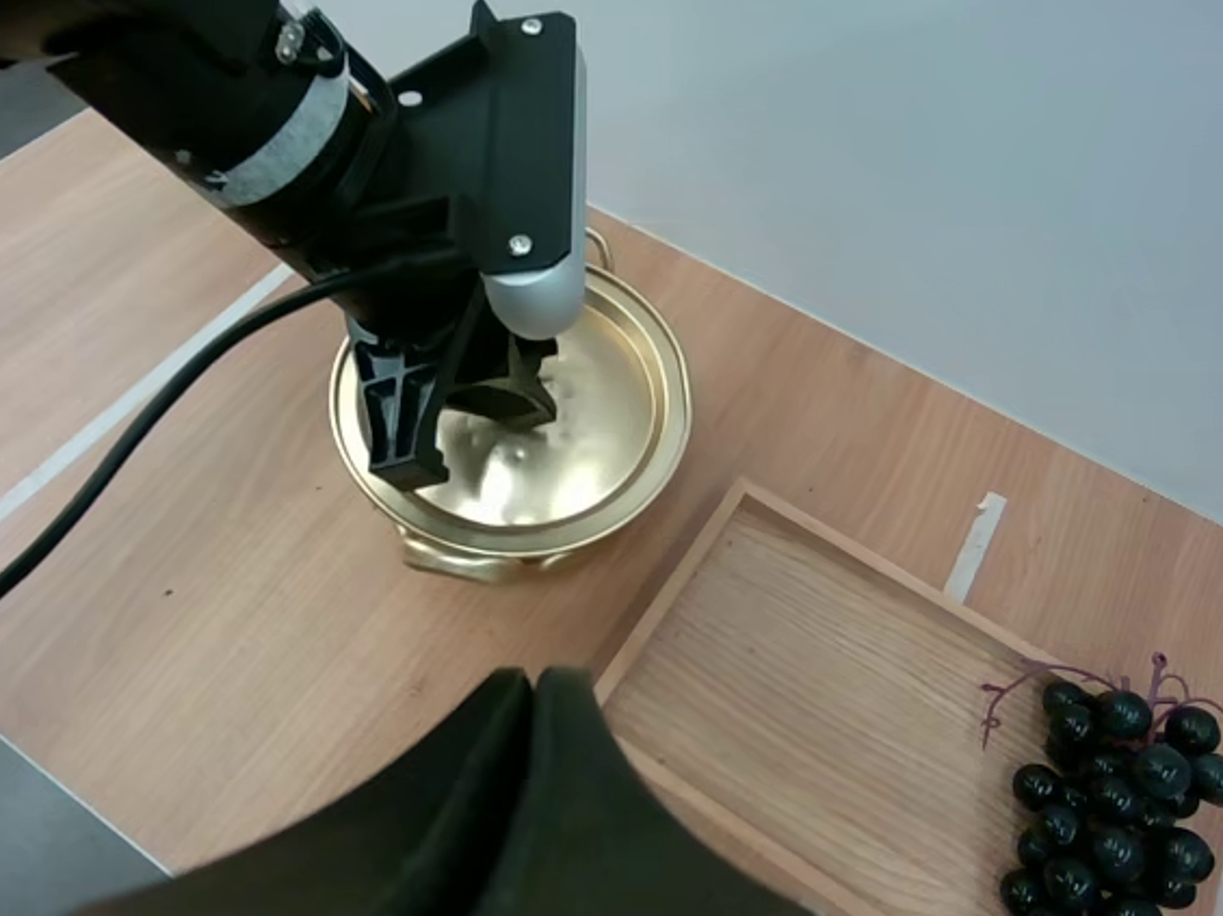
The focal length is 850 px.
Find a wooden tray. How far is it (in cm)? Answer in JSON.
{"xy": [793, 696], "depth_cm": 40.8}
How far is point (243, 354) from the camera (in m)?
0.49
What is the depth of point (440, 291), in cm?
27.3
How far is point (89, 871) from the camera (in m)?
0.97
